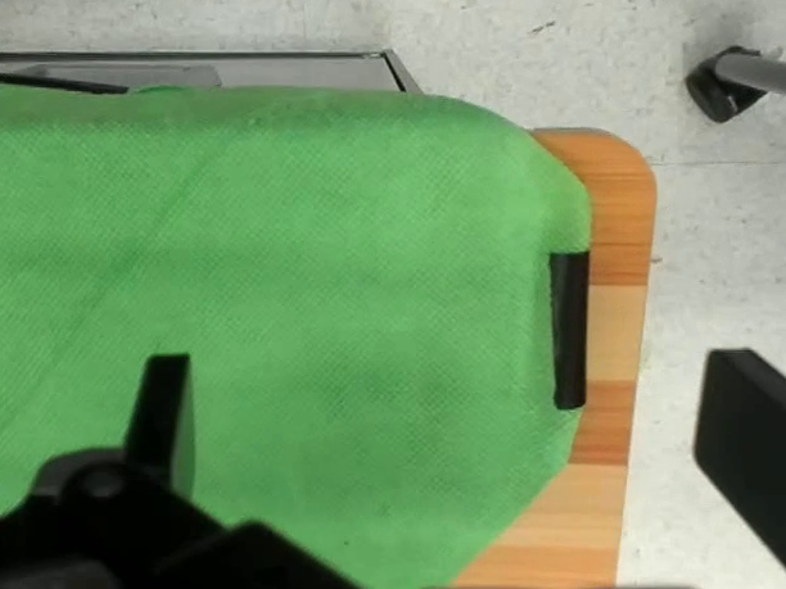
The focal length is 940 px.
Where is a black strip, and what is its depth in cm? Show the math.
Pixel: (568, 331)
Endpoints: (569, 253), (569, 409)
Span in the image = 409 - 253 = 156 px
Real span ≈ 5.3 cm
Distance from the camera = focal length · real span / span in the image = 940 · 5.3 / 156 = 31.9 cm
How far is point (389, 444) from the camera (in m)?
0.329
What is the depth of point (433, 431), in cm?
32.6
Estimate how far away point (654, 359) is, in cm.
99.6
